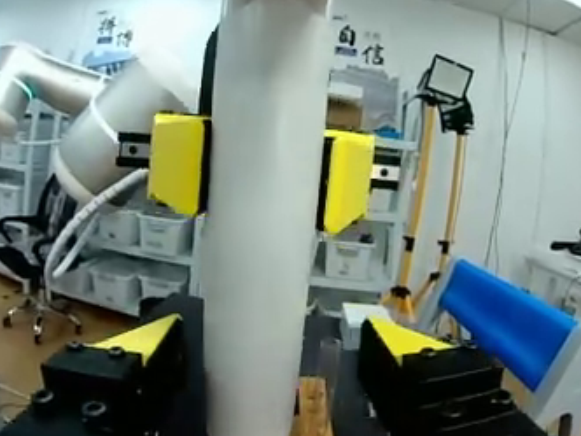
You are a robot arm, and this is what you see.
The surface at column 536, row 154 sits 246 cm from the camera.
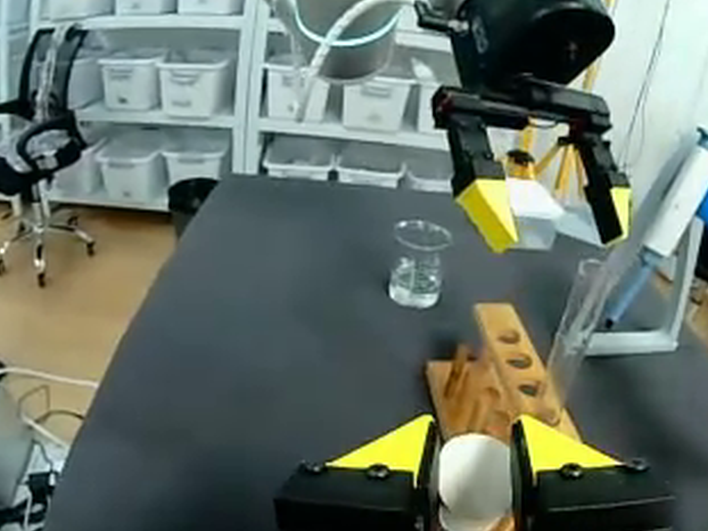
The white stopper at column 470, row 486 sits 9 cm from the camera.
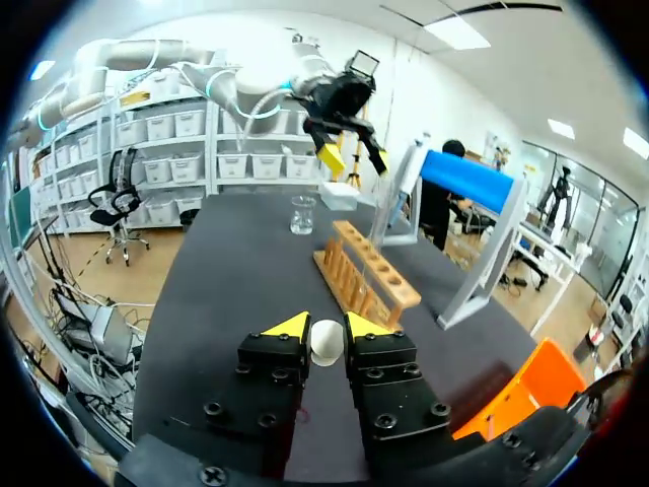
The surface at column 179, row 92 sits 123 cm from the camera.
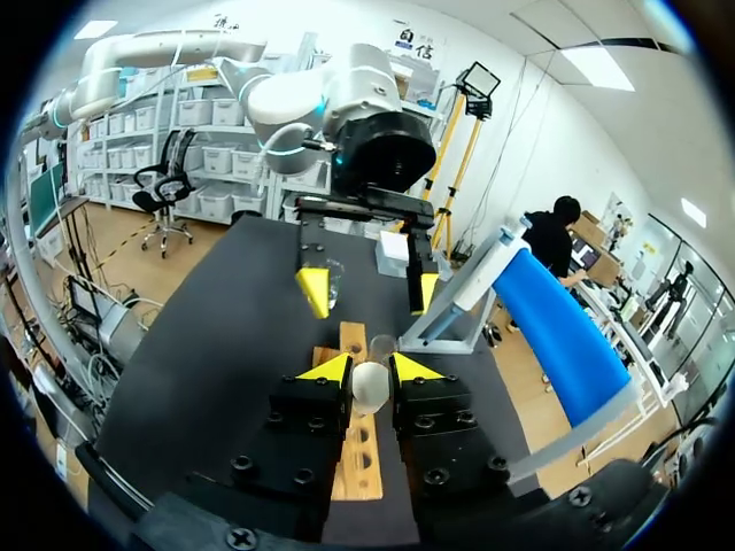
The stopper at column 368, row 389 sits 9 cm from the camera.
